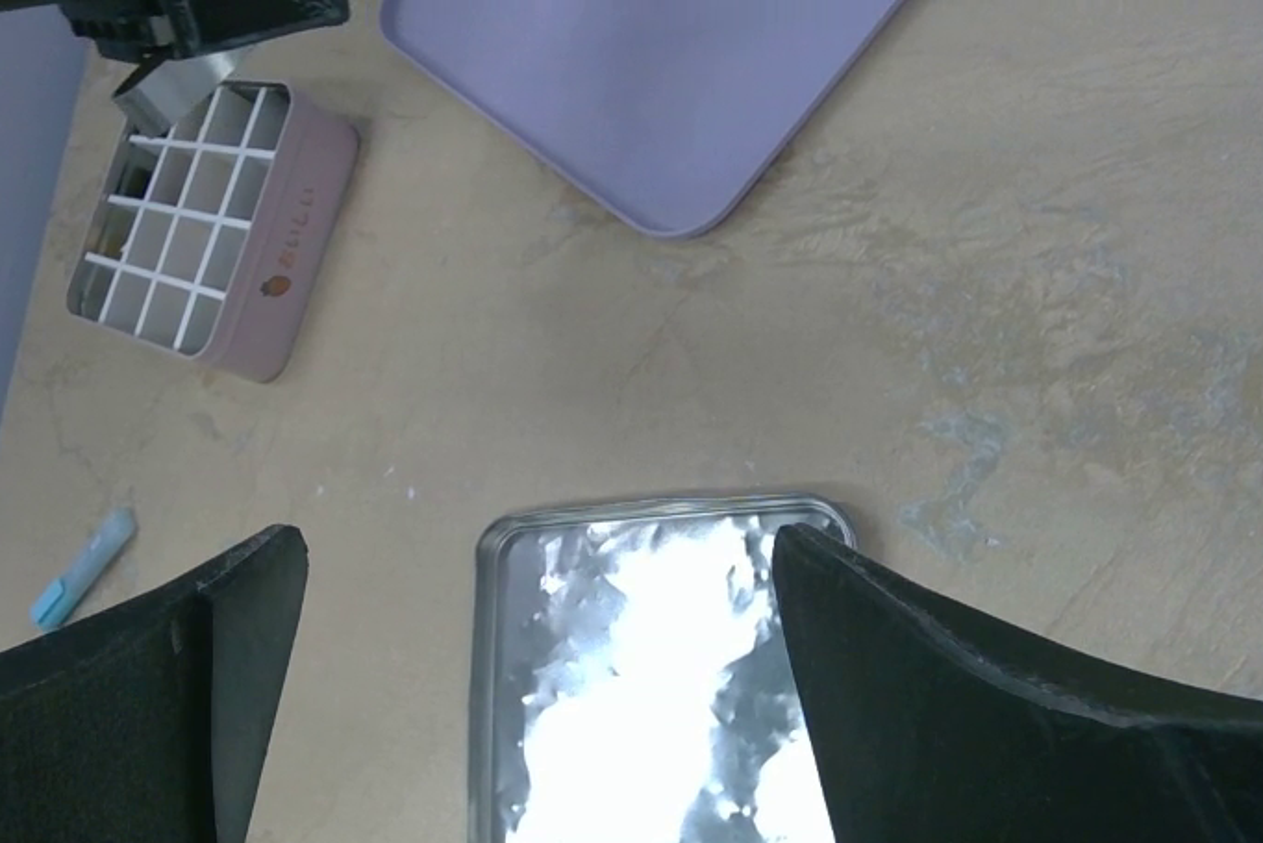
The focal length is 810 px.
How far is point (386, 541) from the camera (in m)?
0.458
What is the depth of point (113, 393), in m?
0.622
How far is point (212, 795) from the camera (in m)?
0.107
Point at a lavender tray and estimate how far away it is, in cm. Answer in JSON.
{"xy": [660, 93], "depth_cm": 41.4}
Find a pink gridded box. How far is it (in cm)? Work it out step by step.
Pixel: (212, 223)
Endpoints: (169, 351), (262, 83)
Span in pixels = sqrt((262 - 169)^2 + (351 - 83)^2) = 284 px
Real span ≈ 18.3 cm
Distance = focal length * real span / span in pixels = 810 * 18.3 / 284 = 52.2 cm
